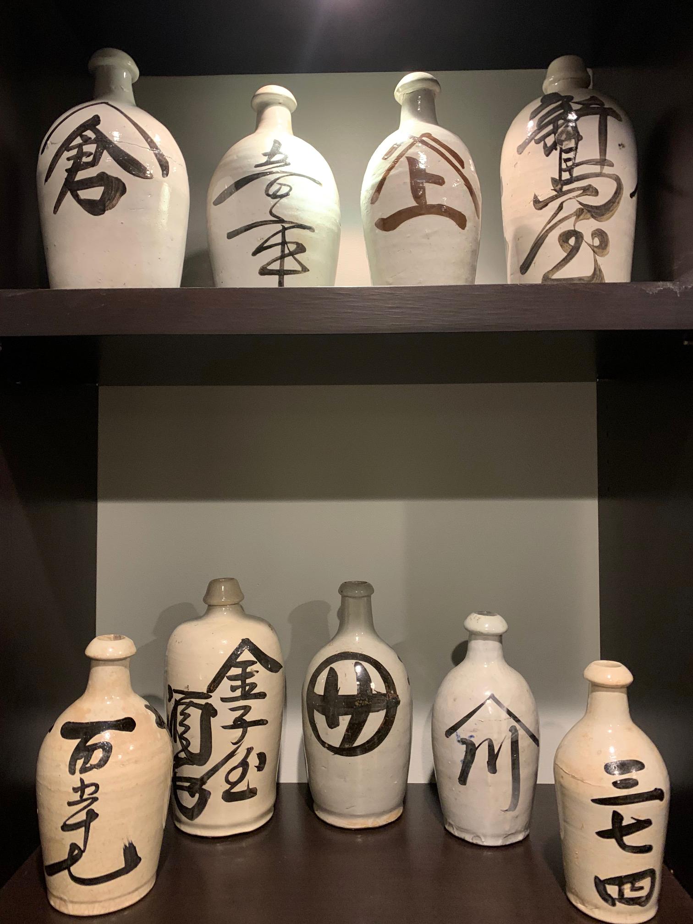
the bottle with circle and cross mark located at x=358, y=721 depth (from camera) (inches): 39.8
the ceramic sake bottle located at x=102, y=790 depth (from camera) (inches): 35.3
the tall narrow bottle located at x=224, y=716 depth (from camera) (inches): 39.6
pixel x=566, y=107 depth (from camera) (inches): 39.1
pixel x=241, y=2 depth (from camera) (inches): 41.7
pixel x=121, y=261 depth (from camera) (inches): 37.3
